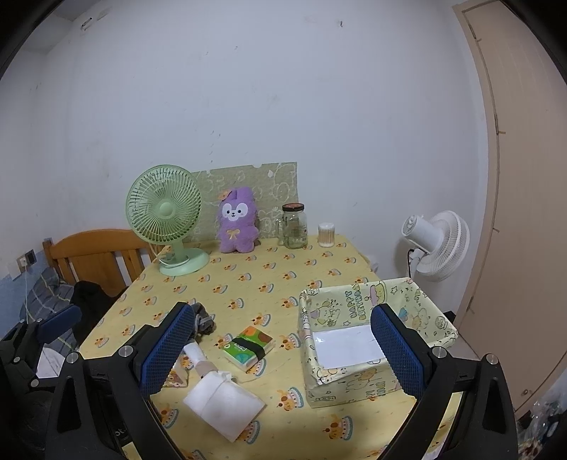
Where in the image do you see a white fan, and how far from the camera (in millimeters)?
(437, 244), 669 millimeters

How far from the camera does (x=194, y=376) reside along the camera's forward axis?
0.285 m

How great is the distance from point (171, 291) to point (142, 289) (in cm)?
10.9

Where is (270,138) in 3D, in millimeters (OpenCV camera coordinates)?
(-40, -372, 708)

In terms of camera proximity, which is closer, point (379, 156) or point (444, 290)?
point (379, 156)

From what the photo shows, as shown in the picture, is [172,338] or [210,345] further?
[210,345]

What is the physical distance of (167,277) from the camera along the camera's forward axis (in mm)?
595

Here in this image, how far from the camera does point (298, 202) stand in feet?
2.625

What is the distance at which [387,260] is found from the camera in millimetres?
912

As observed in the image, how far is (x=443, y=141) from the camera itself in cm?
70.9

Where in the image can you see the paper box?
[375,340]

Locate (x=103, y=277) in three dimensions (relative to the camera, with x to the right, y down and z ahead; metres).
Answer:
(-0.902, 0.173, 0.823)

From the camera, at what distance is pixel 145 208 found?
0.479 meters

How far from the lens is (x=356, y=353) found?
0.304 metres

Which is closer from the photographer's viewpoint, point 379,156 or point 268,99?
point 268,99

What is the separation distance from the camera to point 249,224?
724 millimetres

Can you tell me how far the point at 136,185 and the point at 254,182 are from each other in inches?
16.57

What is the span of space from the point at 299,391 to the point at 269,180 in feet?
2.212

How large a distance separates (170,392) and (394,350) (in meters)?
0.333
